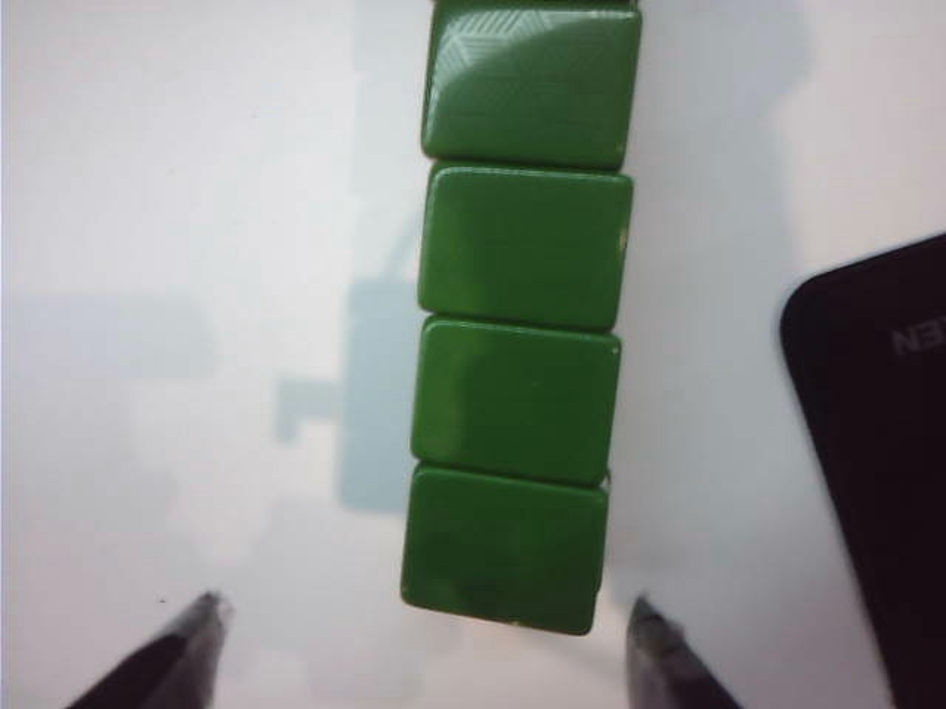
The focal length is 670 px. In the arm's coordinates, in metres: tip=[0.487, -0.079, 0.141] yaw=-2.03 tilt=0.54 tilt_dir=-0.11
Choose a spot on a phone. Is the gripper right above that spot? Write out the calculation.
Phone: pixel (865, 324)
Where the gripper would land: (490, 530)
Offset right in the picture ≈ 0.087 m
Offset up in the picture ≈ 0.048 m
Picture right, in the arm's axes = (cos(yaw), sin(yaw)) = (cos(-2.03), sin(-2.03)) = (-0.443, -0.896)
Picture up, in the arm's axes = (-sin(yaw), cos(yaw)) = (0.896, -0.443)
Move = offset right * picture right + offset up * picture up = 0.087 * (-0.443, -0.896) + 0.048 * (0.896, -0.443) = (0.004, -0.099) m
Goal = tip + move = (0.487, -0.079) + (0.004, -0.099) = (0.491, -0.178) m
Distance to move = sqrt(0.004^2 + (-0.099)^2) = 0.099 m
Lined up (within 0.02 m)? 0.099 >= 0.02, so no
